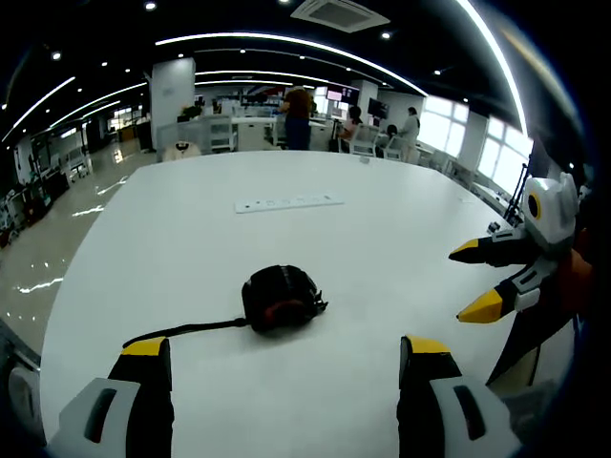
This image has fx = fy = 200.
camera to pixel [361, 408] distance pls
It's 15.9 cm away.
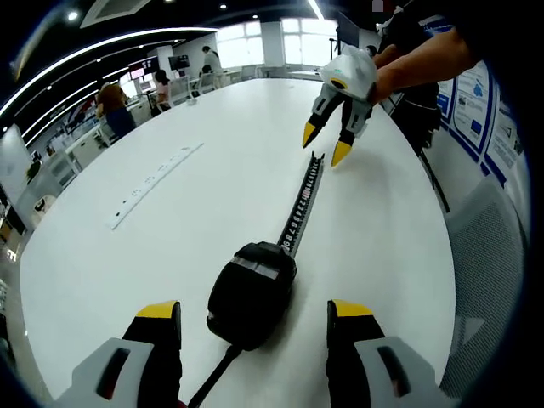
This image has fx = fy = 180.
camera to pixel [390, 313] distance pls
It's 13.6 cm away.
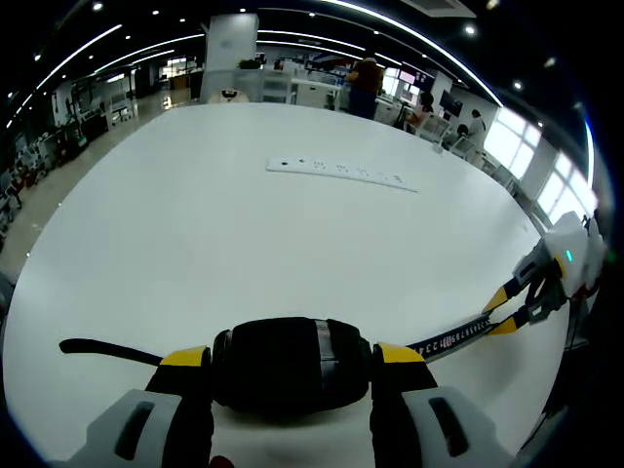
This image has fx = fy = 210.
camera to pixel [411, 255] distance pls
It's 23.5 cm away.
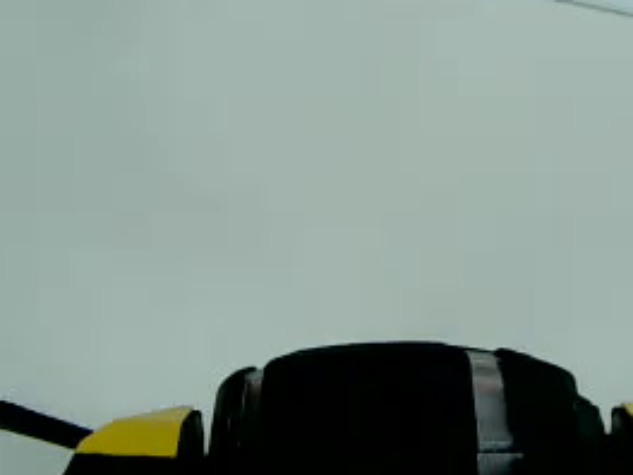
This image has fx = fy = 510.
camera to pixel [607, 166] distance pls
It's 20.7 cm away.
